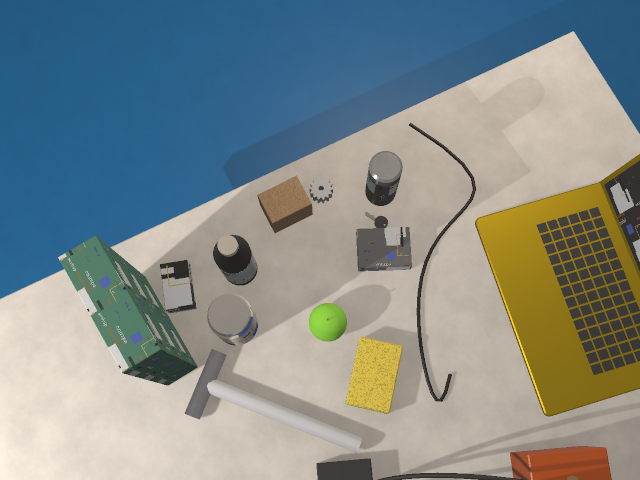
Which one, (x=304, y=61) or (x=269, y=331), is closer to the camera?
(x=269, y=331)

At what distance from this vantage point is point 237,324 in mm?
1136

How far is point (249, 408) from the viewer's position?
120.0cm

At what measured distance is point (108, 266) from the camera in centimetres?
98.9

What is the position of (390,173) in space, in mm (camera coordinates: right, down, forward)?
(110, -104, 1174)

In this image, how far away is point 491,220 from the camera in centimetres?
128.0

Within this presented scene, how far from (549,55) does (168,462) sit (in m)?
0.970

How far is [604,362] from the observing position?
1.218 m

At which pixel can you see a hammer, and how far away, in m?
[261, 406], 1.195 m

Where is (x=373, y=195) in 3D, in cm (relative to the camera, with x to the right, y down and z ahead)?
(8.9, -7.4, 125.3)

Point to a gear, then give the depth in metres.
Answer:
(321, 186), 1.291 metres

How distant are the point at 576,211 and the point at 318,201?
1.446 feet

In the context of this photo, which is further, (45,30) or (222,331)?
(45,30)

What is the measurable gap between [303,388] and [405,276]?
25.3 cm

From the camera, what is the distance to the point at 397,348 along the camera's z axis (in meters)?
1.213

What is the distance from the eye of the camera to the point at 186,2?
7.827 ft

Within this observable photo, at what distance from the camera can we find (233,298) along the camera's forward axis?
3.759ft

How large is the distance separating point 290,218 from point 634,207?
0.562 metres

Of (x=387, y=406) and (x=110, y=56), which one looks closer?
(x=387, y=406)
